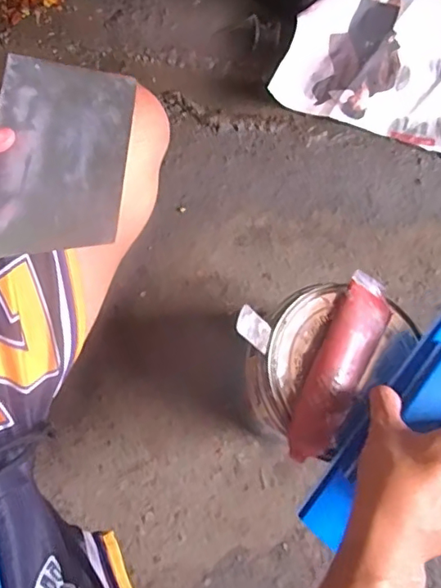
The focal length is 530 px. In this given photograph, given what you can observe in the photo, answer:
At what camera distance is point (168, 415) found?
0.71 metres

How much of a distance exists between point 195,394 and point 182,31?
1.774ft

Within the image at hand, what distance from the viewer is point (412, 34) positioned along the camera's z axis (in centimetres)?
78.7

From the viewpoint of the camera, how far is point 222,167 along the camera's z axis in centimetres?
75.8

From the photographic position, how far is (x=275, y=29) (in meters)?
0.75

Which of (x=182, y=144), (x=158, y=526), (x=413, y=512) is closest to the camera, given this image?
(x=413, y=512)

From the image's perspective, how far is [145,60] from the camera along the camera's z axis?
0.76m

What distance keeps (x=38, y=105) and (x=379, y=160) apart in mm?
565

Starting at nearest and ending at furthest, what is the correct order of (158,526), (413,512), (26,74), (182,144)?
(26,74) → (413,512) → (158,526) → (182,144)

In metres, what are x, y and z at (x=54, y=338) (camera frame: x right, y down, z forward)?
(-0.142, 0.036, 0.453)

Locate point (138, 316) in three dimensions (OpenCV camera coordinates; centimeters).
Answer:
(-11.2, 2.8, 71.9)

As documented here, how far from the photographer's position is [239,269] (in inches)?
28.82

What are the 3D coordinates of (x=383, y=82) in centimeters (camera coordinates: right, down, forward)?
(24.6, -32.1, 77.4)

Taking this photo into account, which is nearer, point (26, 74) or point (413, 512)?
point (26, 74)

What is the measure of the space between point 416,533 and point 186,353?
39.1cm

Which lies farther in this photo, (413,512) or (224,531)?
(224,531)

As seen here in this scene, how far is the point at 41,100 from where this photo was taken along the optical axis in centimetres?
33.7

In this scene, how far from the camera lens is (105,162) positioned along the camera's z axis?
0.33 m

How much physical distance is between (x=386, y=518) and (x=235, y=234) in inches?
17.37

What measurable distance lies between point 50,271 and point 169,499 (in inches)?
14.87

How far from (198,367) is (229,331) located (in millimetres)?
62

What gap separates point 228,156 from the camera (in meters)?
0.76
